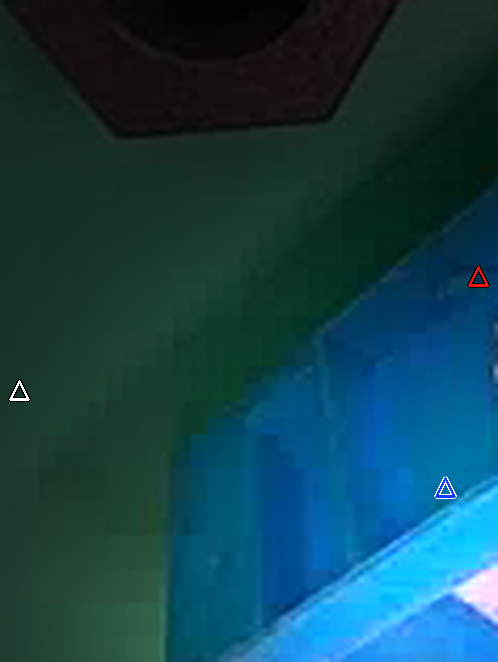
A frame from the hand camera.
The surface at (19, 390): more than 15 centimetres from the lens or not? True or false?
True
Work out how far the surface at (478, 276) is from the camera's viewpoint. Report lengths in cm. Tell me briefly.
Close to 27.1 centimetres.
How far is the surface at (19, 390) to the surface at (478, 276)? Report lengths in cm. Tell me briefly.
It comes to 15.9 centimetres.
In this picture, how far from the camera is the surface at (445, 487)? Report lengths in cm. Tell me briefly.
About 23.8 centimetres from the camera.
